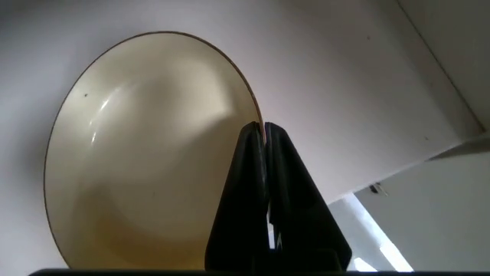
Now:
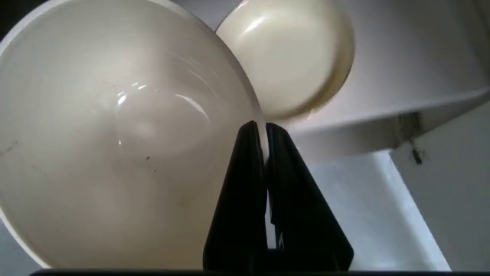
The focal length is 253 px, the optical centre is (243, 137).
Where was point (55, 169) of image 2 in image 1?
out of view
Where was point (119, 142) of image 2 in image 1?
out of view
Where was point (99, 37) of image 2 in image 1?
out of view
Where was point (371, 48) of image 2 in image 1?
[300, 109]
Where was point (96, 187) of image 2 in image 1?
out of view
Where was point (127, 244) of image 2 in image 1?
out of view
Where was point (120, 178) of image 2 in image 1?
out of view
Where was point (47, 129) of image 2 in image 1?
out of view
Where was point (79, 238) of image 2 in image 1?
out of view
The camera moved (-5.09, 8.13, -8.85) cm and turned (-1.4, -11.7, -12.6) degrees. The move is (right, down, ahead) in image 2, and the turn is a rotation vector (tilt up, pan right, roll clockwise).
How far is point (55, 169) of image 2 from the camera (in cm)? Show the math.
Same point in image 1: out of view, so can't triangulate
Estimated depth ≈ 16.1 cm
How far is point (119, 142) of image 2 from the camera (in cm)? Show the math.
Same point in image 1: out of view, so can't triangulate
Estimated depth ≈ 18.5 cm
